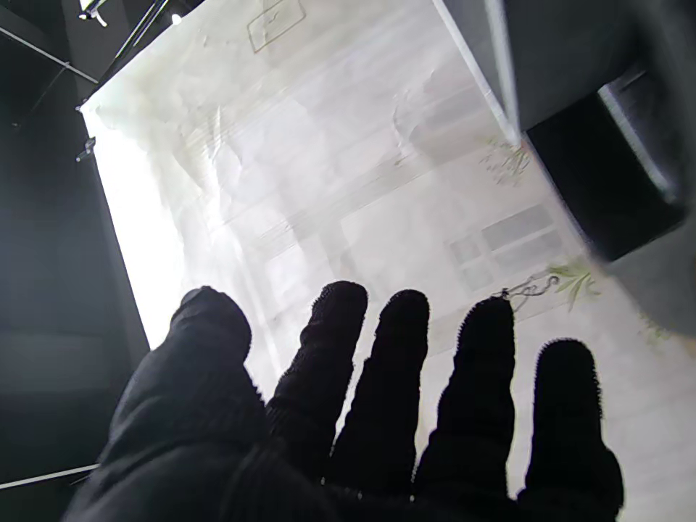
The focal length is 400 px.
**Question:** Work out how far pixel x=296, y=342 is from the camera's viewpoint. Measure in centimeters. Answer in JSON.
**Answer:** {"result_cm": 68.8}

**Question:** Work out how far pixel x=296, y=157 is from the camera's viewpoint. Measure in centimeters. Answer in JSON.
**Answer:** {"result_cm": 73.6}

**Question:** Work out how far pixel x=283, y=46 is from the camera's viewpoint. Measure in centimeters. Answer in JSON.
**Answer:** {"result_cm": 80.5}

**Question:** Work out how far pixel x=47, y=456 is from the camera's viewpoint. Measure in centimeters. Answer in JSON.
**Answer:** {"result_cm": 189.0}

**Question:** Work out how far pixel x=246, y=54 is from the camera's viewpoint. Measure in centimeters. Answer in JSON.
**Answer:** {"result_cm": 84.2}

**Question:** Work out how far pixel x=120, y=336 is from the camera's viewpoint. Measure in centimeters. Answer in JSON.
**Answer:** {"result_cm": 245.3}

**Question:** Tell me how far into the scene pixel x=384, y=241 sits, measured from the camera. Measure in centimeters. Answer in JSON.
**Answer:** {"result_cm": 64.3}

